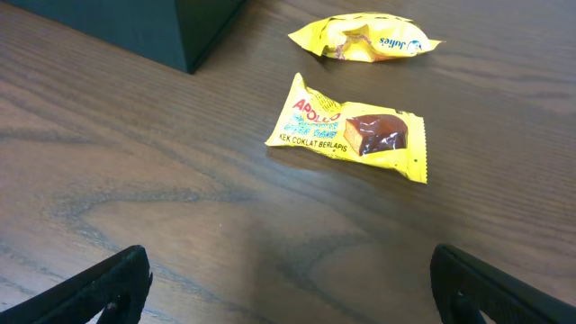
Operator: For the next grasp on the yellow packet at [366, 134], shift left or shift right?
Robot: Easy: right.
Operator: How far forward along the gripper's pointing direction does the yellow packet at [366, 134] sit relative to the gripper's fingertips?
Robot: About 11.3cm along the axis.
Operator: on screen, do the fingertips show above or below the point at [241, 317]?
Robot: In the picture, the fingertips are above the point at [241, 317].
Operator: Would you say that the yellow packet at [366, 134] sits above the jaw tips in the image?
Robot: Yes.
